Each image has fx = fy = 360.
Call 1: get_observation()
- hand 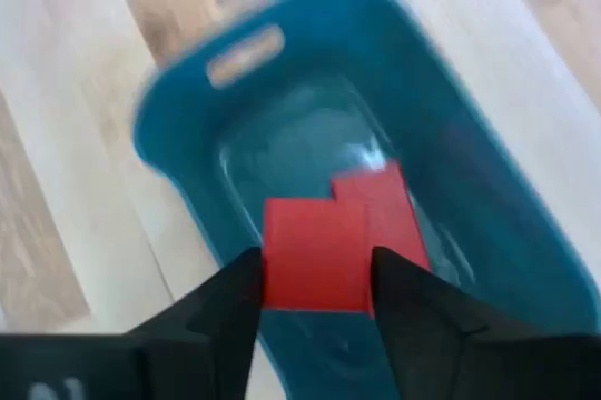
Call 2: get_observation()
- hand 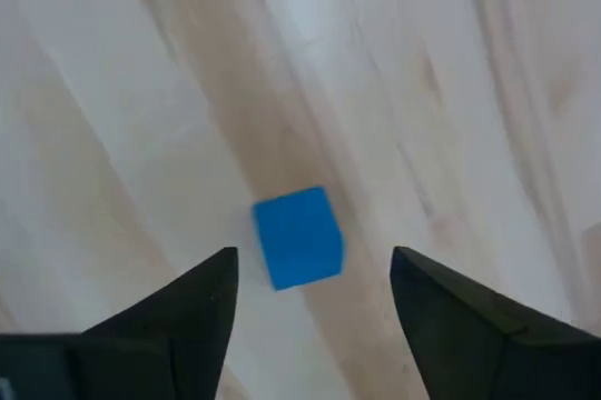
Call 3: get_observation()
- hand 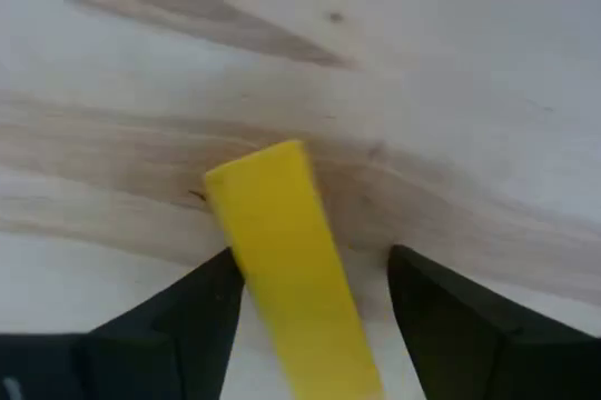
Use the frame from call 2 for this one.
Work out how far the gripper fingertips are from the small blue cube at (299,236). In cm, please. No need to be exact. Something like 4 cm.
